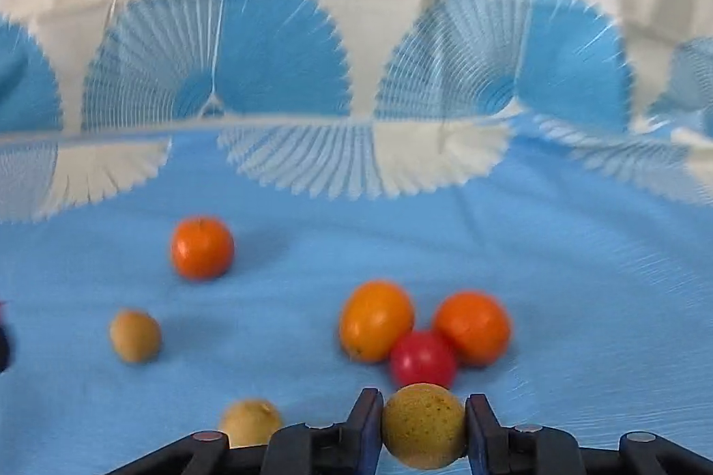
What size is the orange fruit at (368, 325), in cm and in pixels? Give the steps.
Real span ≈ 3.9 cm
Edge pixels: (346, 351), (401, 289)
Span in the image = √((401 - 346)² + (351 - 289)²) = 83 px
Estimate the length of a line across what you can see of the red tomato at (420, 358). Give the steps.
Real span ≈ 2.9 cm
Edge pixels: (390, 358), (456, 360)
Span in the image = √((456 - 390)² + (360 - 358)²) = 66 px
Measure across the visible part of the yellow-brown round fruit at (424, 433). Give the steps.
Real span ≈ 2.1 cm
Edge pixels: (424, 383), (424, 469)
Span in the image = 469 - 383 = 86 px
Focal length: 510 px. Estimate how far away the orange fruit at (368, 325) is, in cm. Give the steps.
Depth = focal length × real span / span in the image = 510 × 3.9 / 83 = 24.0 cm
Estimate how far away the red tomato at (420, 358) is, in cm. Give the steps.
Depth = focal length × real span / span in the image = 510 × 2.9 / 66 = 22.4 cm
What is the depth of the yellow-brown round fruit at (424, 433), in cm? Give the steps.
Depth = focal length × real span / span in the image = 510 × 2.1 / 86 = 12.5 cm
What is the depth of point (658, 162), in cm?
43.3
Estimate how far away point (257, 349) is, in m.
0.235
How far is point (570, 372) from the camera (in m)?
0.233
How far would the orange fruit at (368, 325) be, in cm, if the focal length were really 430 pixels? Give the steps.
Depth = focal length × real span / span in the image = 430 × 3.9 / 83 = 20.2 cm
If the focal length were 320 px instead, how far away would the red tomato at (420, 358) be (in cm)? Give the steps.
Depth = focal length × real span / span in the image = 320 × 2.9 / 66 = 14.1 cm
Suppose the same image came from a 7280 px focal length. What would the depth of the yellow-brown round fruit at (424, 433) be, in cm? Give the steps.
Depth = focal length × real span / span in the image = 7280 × 2.1 / 86 = 177.8 cm
